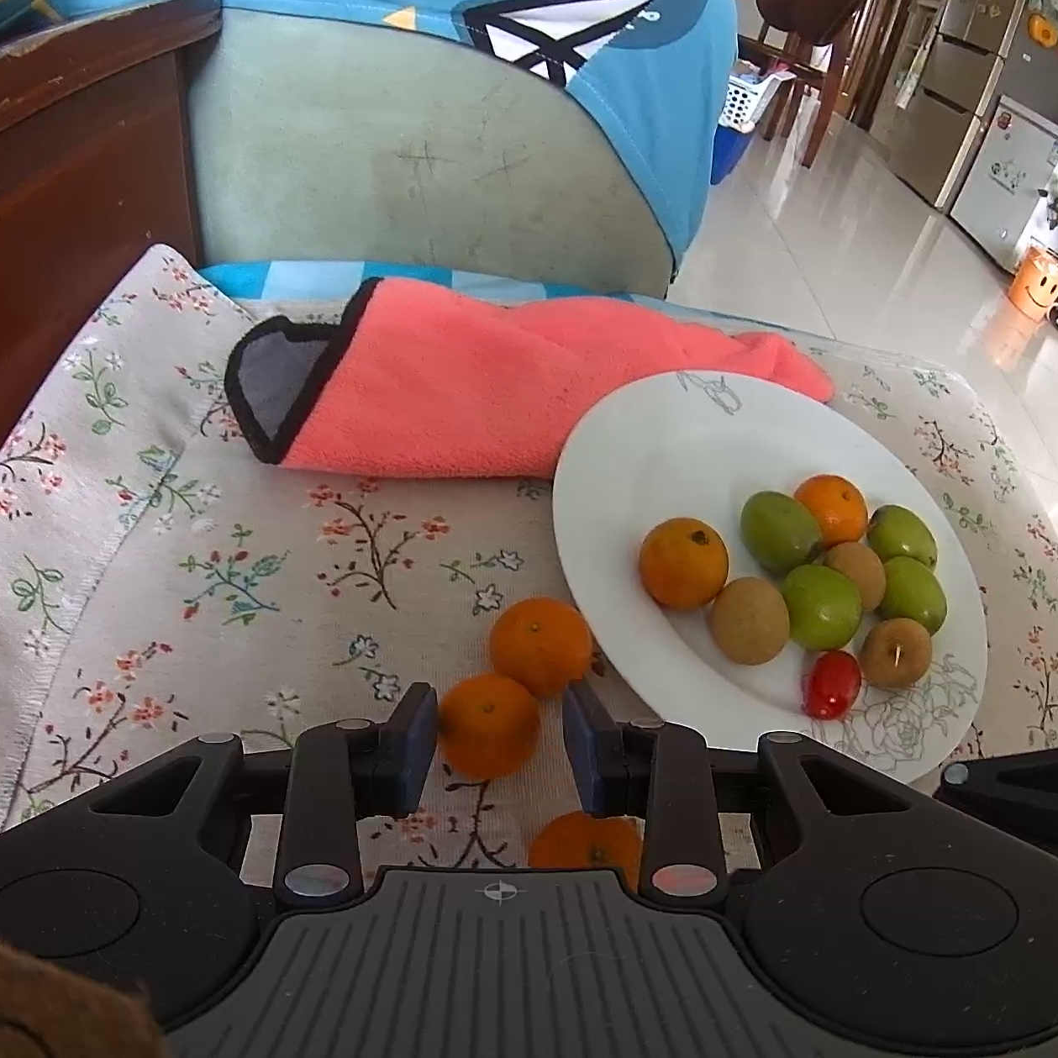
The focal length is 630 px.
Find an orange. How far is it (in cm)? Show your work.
Pixel: (541, 646)
Opposite edges: (499, 617), (585, 671)
Apparent size = √((585 - 499)² + (671 - 617)²) = 102 px
Real size ≈ 3.1 cm
Distance from the camera = focal length · real size / apparent size = 630 · 3.1 / 102 = 19.1 cm
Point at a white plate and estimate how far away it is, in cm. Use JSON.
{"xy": [686, 441], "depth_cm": 26.8}
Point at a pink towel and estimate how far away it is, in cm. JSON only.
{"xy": [428, 381], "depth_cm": 24.1}
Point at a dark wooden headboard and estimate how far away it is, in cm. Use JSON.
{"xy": [13, 236], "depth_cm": 16.9}
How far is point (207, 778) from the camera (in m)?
0.08
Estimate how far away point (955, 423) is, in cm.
34.8
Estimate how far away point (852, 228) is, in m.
1.58
